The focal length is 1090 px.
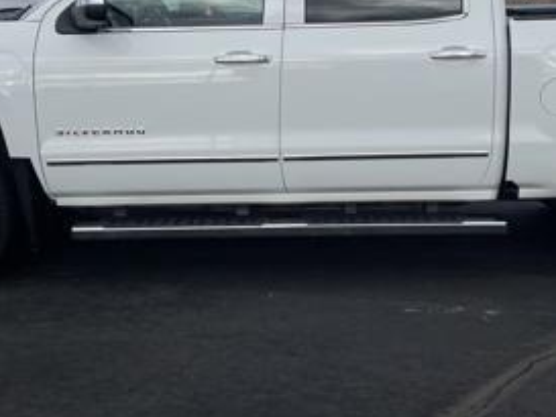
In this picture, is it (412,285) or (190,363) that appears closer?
(190,363)

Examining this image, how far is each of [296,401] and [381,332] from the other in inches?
37.6

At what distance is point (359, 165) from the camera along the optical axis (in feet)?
18.9

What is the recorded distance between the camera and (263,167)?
5.78 m

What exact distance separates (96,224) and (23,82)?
2.77ft

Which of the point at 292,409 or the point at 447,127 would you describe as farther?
the point at 447,127

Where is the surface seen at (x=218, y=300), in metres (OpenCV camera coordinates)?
(-0.31, 0.48, 5.81)

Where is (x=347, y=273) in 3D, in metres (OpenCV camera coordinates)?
(0.40, 0.37, 6.31)

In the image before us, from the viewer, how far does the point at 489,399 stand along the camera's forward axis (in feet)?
14.4

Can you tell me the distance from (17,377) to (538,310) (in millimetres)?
2580

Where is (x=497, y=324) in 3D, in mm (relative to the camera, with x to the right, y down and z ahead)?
(1075, 565, 5353)

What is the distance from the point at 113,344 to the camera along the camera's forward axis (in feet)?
16.8

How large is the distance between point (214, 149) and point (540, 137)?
1726 mm

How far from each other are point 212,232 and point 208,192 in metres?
0.23

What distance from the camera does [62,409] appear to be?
4.38m

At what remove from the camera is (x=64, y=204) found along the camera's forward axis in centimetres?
591

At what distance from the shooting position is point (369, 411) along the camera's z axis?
4.31m

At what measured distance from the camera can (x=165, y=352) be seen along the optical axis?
501cm

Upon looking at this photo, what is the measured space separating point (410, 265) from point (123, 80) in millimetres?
2035

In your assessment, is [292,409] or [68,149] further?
[68,149]

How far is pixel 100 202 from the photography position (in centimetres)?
589
